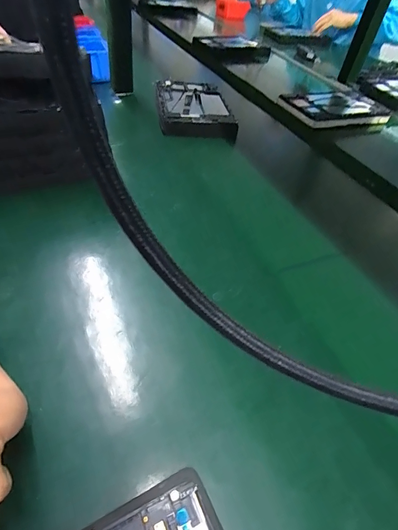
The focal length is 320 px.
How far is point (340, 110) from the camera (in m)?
0.81
